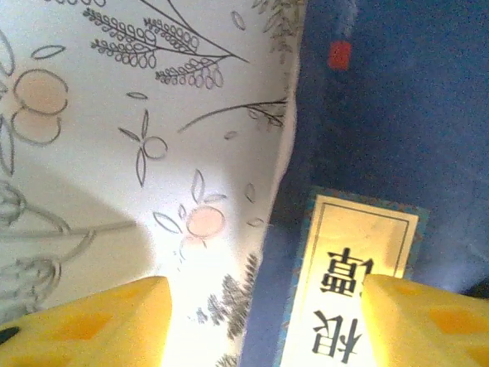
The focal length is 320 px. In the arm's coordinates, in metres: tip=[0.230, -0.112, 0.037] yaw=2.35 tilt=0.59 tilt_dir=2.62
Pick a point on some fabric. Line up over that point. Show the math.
Fabric: pixel (145, 84)
Spot straight below the gripper: (229, 250)
Error right in the picture ≈ -0.023 m
Error up in the picture ≈ 0.058 m
Picture right, in the arm's axes = (cos(yaw), sin(yaw)) = (cos(2.35), sin(2.35)) = (-0.703, 0.711)
Picture up, in the arm's axes = (-sin(yaw), cos(yaw)) = (-0.711, -0.703)
Move = error right × picture right + error up × picture up = -0.023 × (-0.703, 0.711) + 0.058 × (-0.711, -0.703) = (-0.025, -0.057) m
Goal = tip + move = (0.230, -0.112) + (-0.025, -0.057) = (0.205, -0.169) m
Distance to move = √((-0.025)² + (-0.057)²) = 0.062 m
Already lined up (within 0.02 m)? 0.062 ≥ 0.02, so no
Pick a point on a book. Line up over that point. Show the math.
Book: pixel (356, 236)
Spot straight below the gripper: (229, 250)
Error right in the picture ≈ 0.033 m
Error up in the picture ≈ 0.008 m
Picture right, in the arm's axes = (cos(yaw), sin(yaw)) = (cos(2.35), sin(2.35)) = (-0.703, 0.711)
Picture up, in the arm's axes = (-sin(yaw), cos(yaw)) = (-0.711, -0.703)
Move = error right × picture right + error up × picture up = 0.033 × (-0.703, 0.711) + 0.008 × (-0.711, -0.703) = (-0.029, 0.018) m
Goal = tip + move = (0.230, -0.112) + (-0.029, 0.018) = (0.201, -0.094) m
Distance to move = √((-0.029)² + 0.018²) = 0.034 m
Already lined up (within 0.02 m)? 0.034 ≥ 0.02, so no
